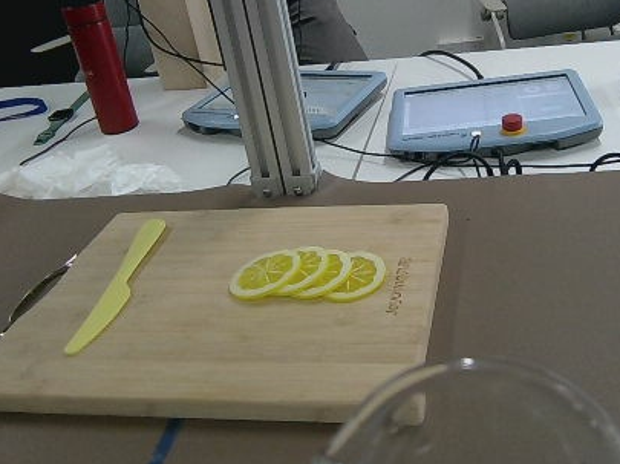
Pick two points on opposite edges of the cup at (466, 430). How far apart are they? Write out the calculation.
True span ≈ 16.5 cm
Edges: (339, 430), (617, 430)
Span in the image = 617 - 339 = 278 px
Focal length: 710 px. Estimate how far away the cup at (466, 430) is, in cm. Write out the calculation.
Depth = focal length * true span / span in the image = 710 * 16.5 / 278 = 42.1 cm
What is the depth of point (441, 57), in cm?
135.2
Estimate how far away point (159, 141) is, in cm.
115.8
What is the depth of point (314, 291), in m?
0.536
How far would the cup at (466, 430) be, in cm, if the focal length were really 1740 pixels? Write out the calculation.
Depth = focal length * true span / span in the image = 1740 * 16.5 / 278 = 103.3 cm
